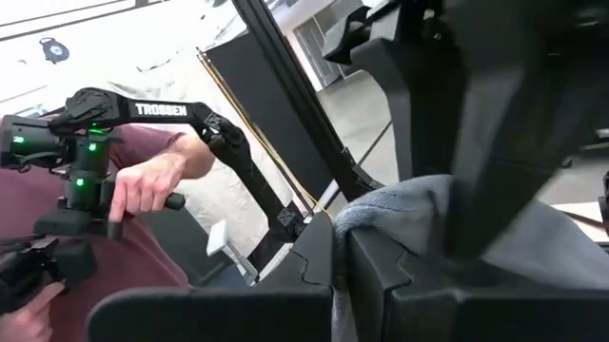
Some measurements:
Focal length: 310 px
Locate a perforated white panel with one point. I'd need a view that shows the perforated white panel, and this one doesn't.
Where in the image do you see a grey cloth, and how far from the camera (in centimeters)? (366,208), 9.0 cm
